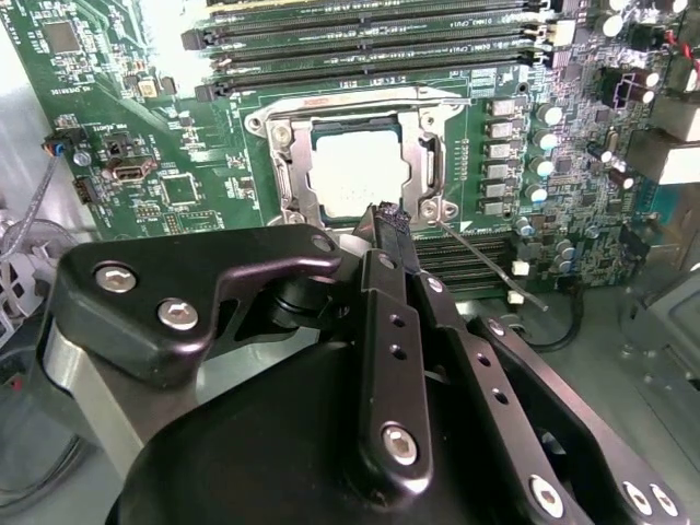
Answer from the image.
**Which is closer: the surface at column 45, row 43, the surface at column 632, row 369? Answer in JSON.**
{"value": "surface at column 45, row 43"}

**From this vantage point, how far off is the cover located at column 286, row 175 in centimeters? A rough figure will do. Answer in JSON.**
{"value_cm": 21}

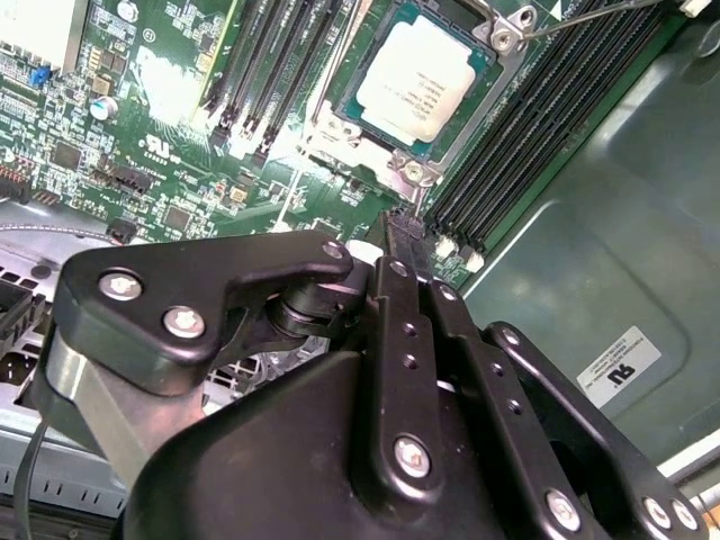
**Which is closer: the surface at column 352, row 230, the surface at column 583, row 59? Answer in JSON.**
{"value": "surface at column 583, row 59"}

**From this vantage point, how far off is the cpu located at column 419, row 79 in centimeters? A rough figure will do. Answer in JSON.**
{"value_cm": 20}

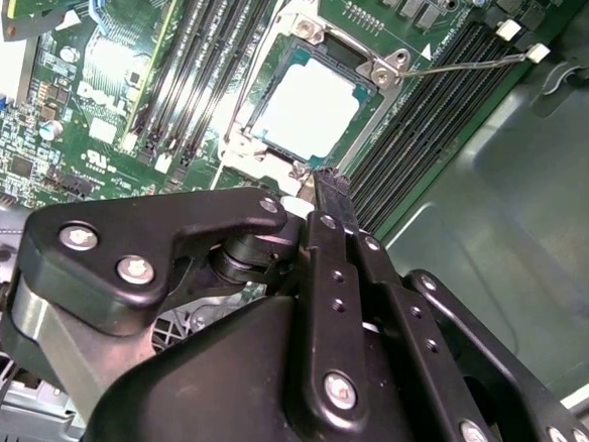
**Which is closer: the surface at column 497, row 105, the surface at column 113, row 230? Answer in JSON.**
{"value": "surface at column 113, row 230"}

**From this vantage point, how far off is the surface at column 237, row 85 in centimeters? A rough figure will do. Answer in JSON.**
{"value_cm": 21}

